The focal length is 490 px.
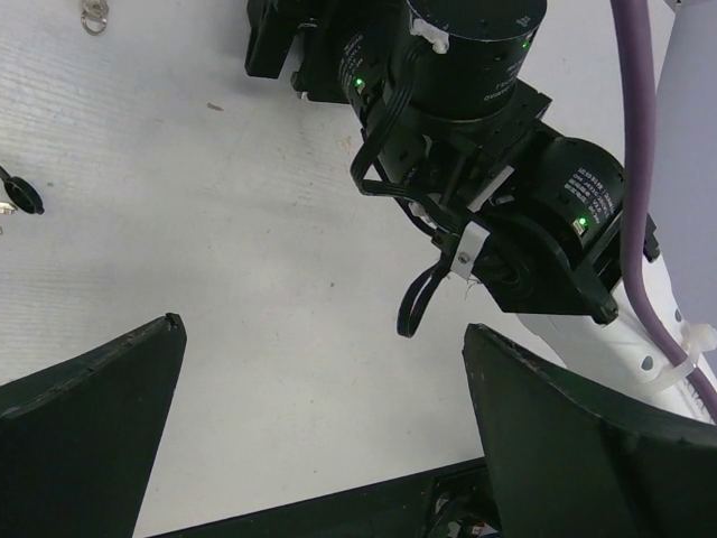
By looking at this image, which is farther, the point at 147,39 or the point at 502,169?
the point at 147,39

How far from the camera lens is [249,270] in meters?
0.397

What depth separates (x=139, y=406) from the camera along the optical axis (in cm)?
11.7

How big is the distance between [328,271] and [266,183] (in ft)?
0.339

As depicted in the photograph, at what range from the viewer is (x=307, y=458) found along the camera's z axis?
18.73 inches

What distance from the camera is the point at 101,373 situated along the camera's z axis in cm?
9.9

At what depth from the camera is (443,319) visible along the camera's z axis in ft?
1.854

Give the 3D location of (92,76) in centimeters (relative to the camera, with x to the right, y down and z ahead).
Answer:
(-17.0, -12.2, 30.1)

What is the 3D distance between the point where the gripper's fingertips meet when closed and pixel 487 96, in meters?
0.130

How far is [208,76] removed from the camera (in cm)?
34.6

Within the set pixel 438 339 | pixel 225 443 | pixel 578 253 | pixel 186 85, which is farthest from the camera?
pixel 438 339

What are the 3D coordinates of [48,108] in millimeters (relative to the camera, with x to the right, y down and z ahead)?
(-191, -99, 289)

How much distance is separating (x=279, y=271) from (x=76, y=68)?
0.206 m

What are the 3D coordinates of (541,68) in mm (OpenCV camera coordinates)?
(220, -241, 593)

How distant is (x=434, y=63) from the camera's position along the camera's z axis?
0.200 m

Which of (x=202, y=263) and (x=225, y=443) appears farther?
(x=225, y=443)

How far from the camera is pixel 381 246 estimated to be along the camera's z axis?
19.05 inches

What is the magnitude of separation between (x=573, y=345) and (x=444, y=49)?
0.541 ft

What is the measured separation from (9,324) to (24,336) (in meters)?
0.012

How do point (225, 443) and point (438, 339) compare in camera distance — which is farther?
point (438, 339)

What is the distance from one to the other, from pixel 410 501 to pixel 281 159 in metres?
0.442

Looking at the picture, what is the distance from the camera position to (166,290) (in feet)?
1.170

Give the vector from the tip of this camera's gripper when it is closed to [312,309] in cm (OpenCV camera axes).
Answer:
(-3.2, 1.9, 29.7)

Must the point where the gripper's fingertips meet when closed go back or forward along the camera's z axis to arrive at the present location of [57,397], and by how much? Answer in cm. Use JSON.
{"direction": "back", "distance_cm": 6.5}

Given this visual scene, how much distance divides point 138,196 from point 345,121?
7.46 inches

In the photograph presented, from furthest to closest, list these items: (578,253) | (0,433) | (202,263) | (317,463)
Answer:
(317,463), (202,263), (578,253), (0,433)

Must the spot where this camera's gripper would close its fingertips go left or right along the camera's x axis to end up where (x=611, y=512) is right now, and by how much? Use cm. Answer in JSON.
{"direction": "right", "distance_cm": 4.7}
